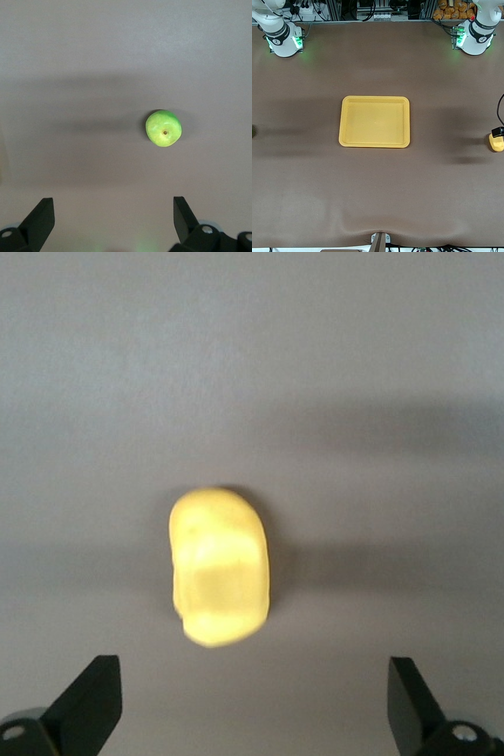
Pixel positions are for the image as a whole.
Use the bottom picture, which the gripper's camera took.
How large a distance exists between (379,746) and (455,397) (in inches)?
9.39

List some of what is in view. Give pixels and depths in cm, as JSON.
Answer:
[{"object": "potato", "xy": [218, 565], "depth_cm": 24.3}]

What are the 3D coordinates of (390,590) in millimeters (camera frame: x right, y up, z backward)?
(89, -55, -282)

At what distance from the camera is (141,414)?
27.4cm

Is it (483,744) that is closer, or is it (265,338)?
(483,744)

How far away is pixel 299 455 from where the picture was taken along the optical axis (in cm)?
27.0

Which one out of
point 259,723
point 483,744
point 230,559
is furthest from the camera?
point 259,723

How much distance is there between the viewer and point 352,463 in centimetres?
26.8

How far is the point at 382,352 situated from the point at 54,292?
18.8 cm

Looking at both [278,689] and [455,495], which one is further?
[278,689]

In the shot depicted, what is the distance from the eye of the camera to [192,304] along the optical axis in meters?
0.258

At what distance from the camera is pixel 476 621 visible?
0.281 m

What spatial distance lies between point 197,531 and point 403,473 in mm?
126

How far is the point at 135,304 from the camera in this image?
0.857ft

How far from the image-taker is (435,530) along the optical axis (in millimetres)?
271

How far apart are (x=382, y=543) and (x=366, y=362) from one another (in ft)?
0.353

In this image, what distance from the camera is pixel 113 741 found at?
328mm

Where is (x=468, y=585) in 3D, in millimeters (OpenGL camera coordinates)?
(137, -52, -277)
